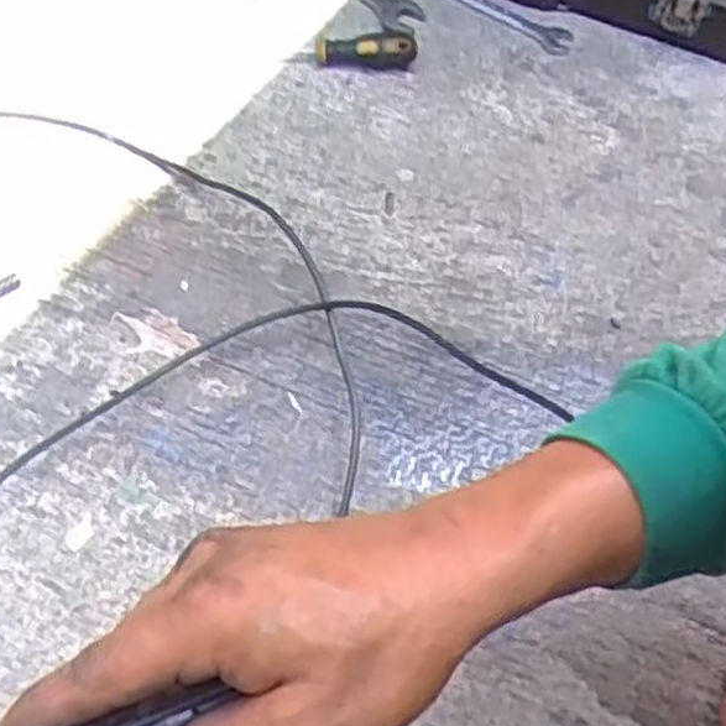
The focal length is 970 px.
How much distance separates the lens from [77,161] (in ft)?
2.314

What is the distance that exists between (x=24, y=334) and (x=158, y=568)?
18.7 centimetres

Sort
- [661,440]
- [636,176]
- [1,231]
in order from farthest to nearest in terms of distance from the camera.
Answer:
1. [636,176]
2. [1,231]
3. [661,440]

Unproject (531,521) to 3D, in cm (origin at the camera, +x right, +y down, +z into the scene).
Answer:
(5.5, 5.1, 31.5)

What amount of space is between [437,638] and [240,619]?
62 millimetres

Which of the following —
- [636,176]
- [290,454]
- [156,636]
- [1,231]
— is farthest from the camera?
[636,176]

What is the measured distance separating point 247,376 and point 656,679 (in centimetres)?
30.3

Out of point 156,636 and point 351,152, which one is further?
point 351,152

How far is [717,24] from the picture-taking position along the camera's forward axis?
0.786 m

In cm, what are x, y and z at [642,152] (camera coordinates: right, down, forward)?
(21.9, -16.5, 75.3)

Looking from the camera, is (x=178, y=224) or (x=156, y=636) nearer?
(x=156, y=636)

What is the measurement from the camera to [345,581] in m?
0.302

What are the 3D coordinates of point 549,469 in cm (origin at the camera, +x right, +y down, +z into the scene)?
(6.3, 3.6, 32.8)

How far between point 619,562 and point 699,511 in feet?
0.103

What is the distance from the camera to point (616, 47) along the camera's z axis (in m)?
0.817

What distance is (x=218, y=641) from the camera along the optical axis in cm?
29.3

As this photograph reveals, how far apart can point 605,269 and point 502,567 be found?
42.0 cm

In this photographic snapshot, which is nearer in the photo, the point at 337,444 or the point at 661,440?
the point at 661,440

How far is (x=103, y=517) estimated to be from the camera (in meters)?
0.575

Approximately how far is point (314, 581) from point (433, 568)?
1.50 inches

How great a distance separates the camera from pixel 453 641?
306 mm

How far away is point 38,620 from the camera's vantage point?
545 millimetres

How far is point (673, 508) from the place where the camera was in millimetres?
322
